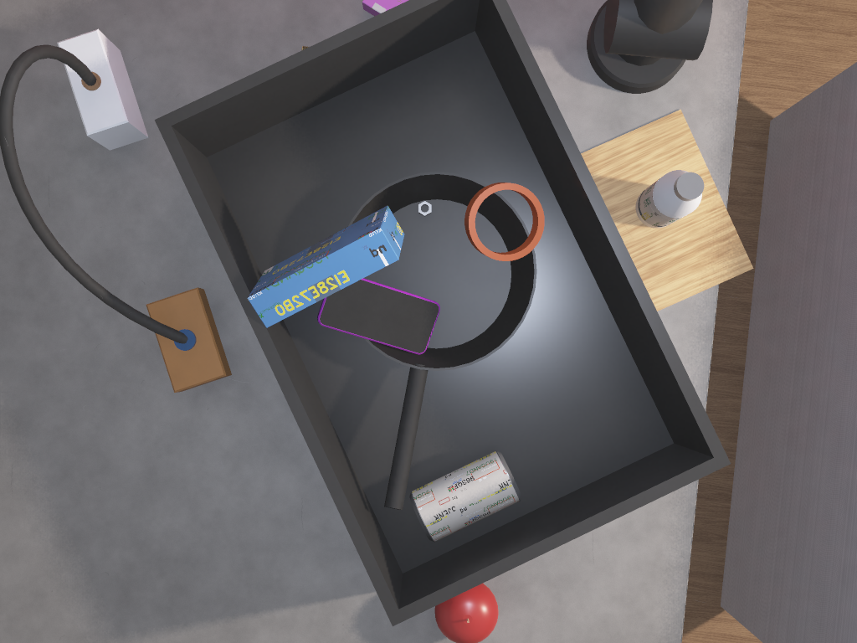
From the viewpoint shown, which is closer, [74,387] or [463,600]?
[463,600]

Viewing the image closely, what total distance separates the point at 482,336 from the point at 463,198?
6.79 inches

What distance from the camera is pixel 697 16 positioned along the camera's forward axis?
1058mm

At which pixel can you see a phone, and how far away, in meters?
(381, 315), 1.148 meters

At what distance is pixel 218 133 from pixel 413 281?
0.293m

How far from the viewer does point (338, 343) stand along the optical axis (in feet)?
3.934

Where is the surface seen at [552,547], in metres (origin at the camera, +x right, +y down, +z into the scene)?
(0.132, 0.241, 1.025)

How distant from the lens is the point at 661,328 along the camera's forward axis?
103.3cm

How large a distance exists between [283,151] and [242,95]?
0.163 metres

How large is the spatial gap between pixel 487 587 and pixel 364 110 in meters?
0.607

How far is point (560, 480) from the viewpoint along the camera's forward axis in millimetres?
1194

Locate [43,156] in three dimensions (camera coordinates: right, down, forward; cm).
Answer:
(-48.4, -20.7, 121.0)

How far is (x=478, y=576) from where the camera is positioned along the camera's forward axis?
1.024 meters

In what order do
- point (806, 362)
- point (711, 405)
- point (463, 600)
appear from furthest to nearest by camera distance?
point (711, 405) → point (806, 362) → point (463, 600)

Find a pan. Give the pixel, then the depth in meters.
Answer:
[452,281], 1.198 meters

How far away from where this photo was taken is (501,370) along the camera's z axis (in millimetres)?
1198

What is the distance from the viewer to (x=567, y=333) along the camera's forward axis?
120.0cm

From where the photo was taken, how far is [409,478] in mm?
1193

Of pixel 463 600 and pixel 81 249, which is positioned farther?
pixel 81 249
